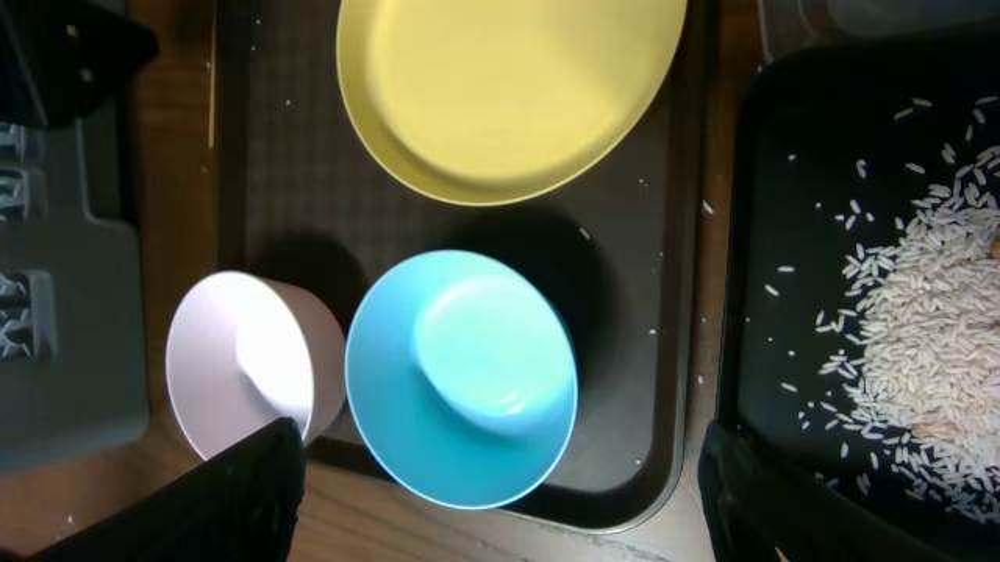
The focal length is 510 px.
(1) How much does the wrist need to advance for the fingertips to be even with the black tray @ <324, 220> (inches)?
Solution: Around 9.2 inches
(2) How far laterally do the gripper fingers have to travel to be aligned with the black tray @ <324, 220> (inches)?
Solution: Left by 4.3 inches
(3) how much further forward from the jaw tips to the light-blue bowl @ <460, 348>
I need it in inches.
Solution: Around 6.6 inches
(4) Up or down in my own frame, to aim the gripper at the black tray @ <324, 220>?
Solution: Down
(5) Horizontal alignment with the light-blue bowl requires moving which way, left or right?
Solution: Left
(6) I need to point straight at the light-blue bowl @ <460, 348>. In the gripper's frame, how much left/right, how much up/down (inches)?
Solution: Left by 0.8 inches / down by 3.2 inches
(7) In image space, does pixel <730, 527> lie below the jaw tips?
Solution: Yes
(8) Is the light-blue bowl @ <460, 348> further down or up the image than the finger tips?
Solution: Up
